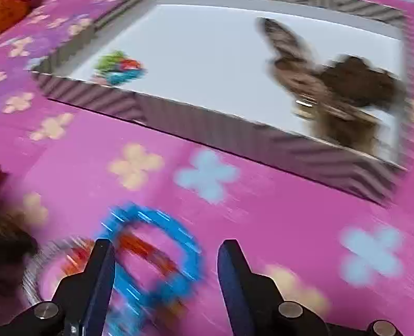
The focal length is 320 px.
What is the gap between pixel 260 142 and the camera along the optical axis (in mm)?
193

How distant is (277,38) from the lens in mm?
230

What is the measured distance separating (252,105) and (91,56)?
0.21 meters

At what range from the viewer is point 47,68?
0.970 ft

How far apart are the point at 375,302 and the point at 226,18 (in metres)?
0.33

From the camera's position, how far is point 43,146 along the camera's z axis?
25.7 cm

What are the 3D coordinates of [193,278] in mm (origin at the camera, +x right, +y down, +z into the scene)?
(-6, 56, 156)

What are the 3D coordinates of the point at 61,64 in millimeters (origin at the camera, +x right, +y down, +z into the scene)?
(-154, -113, 310)

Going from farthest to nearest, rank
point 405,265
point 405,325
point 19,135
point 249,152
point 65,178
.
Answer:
point 19,135
point 65,178
point 249,152
point 405,265
point 405,325

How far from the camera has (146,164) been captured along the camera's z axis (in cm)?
22.6

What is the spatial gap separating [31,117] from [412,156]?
13.56 inches

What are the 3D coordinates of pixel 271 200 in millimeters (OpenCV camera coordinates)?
(40, 20, 193)

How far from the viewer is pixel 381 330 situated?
0.229 ft

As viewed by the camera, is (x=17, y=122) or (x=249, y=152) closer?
(x=249, y=152)

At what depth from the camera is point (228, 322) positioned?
149 mm

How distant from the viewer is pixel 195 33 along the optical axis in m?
0.34

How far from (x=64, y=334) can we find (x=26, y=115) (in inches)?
11.44

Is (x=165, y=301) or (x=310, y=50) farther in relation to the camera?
(x=310, y=50)

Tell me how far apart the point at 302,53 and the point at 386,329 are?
8.02 inches

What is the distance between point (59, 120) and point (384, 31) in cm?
35.1

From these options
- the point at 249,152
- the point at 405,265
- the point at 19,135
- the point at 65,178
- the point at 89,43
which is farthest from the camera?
the point at 89,43

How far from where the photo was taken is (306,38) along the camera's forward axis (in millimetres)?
304

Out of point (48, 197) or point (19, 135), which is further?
point (19, 135)
